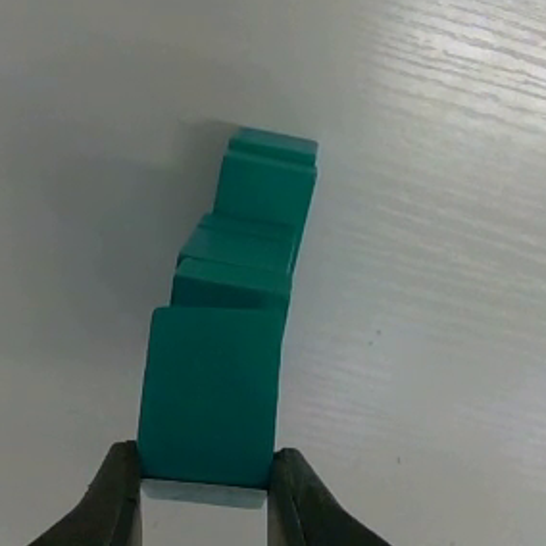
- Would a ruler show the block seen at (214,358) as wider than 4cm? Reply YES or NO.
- NO
